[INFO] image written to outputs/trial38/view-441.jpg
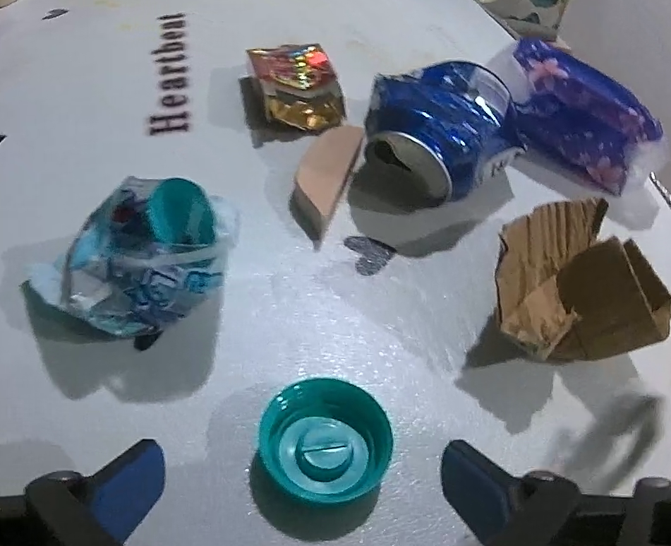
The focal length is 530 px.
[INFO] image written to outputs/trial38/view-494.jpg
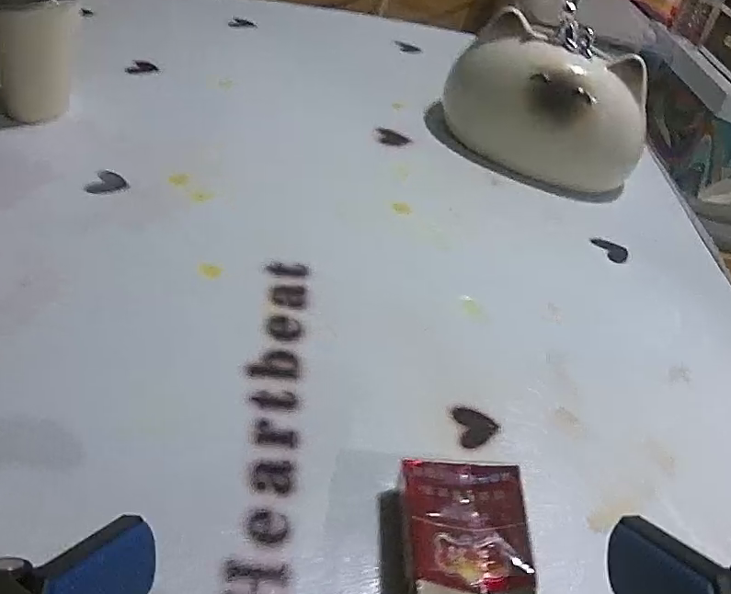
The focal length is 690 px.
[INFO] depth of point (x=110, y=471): 28.7 centimeters
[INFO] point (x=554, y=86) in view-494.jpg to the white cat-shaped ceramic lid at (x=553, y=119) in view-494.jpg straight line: 2.7 centimeters
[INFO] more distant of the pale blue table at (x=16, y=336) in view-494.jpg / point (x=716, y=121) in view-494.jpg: point (x=716, y=121) in view-494.jpg
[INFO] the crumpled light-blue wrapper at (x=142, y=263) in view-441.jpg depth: 18.6 centimeters
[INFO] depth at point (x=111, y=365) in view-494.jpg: 33.1 centimeters
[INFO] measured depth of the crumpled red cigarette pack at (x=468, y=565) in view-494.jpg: 25.7 centimeters
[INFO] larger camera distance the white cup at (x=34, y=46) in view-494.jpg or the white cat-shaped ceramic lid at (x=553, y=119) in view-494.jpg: the white cat-shaped ceramic lid
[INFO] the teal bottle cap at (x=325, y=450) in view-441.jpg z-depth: 18.9 centimeters
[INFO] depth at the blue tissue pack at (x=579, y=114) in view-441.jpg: 31.8 centimeters
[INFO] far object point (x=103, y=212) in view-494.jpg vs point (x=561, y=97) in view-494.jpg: point (x=561, y=97) in view-494.jpg
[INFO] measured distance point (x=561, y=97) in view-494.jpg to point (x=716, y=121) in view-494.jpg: 58.2 centimeters
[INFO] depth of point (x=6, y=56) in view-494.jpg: 44.1 centimeters
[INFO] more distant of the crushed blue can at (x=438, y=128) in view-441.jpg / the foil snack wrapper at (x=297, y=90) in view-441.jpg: the foil snack wrapper
